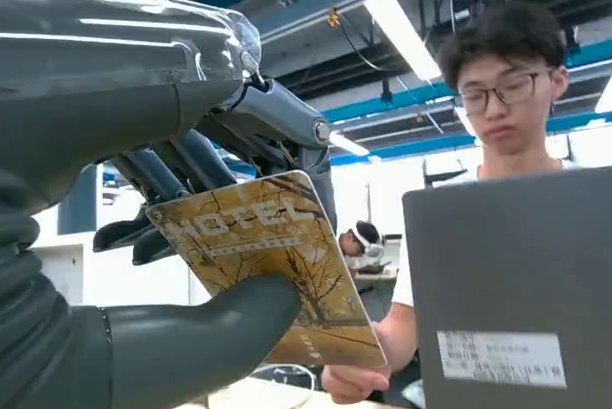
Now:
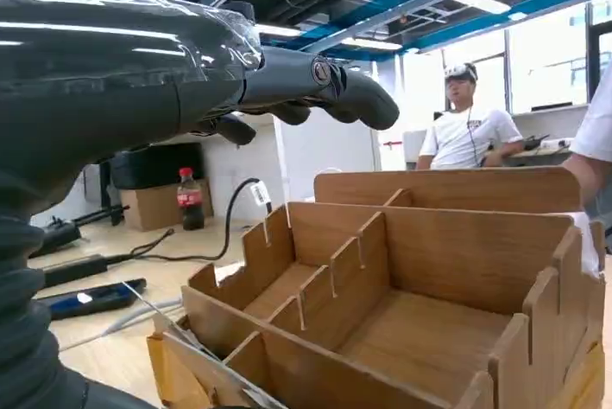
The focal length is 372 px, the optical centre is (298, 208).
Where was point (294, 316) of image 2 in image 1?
out of view
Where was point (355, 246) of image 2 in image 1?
out of view
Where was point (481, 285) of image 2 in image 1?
out of view
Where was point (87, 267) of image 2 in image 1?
out of view
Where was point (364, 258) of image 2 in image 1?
out of view
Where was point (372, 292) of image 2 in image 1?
out of view
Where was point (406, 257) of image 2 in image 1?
out of view
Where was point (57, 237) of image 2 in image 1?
out of view
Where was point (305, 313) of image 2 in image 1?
out of view
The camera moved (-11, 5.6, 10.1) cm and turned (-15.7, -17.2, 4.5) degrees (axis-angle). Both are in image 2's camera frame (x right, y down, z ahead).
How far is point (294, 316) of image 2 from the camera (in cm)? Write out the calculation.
Same point in image 1: out of view, so can't triangulate
Estimated depth ~ 19.2 cm
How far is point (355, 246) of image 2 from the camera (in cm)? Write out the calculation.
Same point in image 1: out of view, so can't triangulate
Estimated depth ~ 21.5 cm
